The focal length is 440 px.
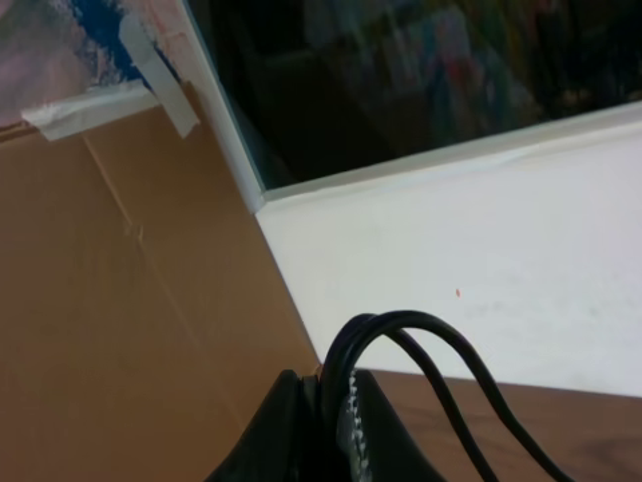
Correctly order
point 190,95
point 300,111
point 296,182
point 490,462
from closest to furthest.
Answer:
point 490,462, point 190,95, point 300,111, point 296,182

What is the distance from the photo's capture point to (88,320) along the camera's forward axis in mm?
593

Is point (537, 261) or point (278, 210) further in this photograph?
point (278, 210)

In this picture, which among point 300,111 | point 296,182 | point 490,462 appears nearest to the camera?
point 490,462

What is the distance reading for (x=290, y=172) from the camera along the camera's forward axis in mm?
860

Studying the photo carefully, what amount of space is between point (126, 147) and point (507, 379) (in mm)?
682

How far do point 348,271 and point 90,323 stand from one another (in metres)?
0.401

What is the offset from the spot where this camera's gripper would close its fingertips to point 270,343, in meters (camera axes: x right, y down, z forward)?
(-0.095, 0.160, 0.729)

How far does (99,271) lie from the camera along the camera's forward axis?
609 millimetres

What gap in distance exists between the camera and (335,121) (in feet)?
2.512

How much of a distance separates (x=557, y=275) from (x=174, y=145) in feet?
1.967

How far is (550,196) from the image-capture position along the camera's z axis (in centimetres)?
51.5

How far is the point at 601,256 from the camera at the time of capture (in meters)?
0.512

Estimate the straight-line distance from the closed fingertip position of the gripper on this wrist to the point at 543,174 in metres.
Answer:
0.503

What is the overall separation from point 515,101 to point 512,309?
0.291m

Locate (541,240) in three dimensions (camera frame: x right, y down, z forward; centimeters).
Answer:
(27.9, -0.1, 54.4)

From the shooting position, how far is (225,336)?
753mm

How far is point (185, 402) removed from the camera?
689 millimetres

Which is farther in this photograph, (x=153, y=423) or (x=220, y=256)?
(x=220, y=256)

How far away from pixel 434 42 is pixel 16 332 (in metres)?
0.675

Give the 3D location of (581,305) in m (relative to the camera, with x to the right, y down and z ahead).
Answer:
(0.336, 0.084, 0.552)

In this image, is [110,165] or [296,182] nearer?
[110,165]

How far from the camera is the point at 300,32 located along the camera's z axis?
735mm

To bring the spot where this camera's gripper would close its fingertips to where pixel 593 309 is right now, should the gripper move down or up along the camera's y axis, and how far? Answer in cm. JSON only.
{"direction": "down", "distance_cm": 5.4}

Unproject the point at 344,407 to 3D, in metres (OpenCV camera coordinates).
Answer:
(0.005, 0.033, 0.086)

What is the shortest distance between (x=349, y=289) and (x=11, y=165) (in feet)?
1.727

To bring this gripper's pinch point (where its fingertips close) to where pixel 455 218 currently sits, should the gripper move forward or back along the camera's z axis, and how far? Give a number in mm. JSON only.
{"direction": "forward", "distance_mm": 503}
